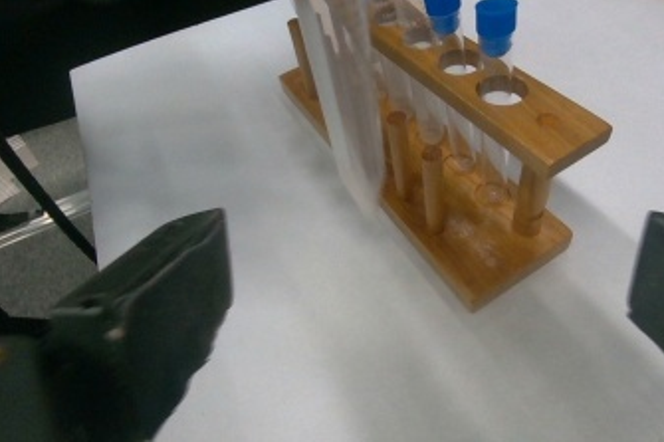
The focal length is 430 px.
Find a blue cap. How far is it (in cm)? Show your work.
Pixel: (496, 8)
Edge pixels: (476, 17), (516, 17)
Span in pixels = 516 - 476 = 40 px
Actual span ~ 1.5 cm
Distance = focal length * actual span / span in pixels = 430 * 1.5 / 40 = 16.1 cm
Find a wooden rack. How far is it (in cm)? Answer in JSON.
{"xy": [484, 244], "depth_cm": 22.3}
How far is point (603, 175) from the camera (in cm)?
26.4
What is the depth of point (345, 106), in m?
0.117
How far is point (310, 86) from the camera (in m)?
0.309
